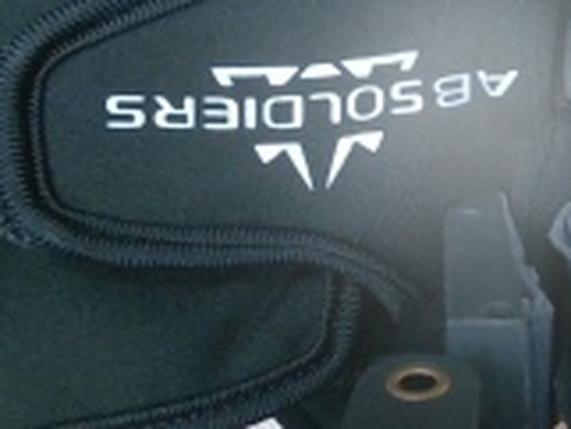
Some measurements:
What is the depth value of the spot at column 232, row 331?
Roughly 0.100 m.
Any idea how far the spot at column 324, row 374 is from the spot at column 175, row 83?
Roughly 0.039 m.
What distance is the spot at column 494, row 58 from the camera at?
Roughly 0.088 m.
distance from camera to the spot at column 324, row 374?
Roughly 0.097 m.
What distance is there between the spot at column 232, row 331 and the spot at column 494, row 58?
Roughly 0.046 m.
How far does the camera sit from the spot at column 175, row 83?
Roughly 0.094 m.
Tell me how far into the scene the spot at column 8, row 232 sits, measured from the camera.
Roughly 0.097 m.
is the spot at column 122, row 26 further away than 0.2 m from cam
No.
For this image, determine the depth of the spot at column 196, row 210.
Roughly 0.095 m.
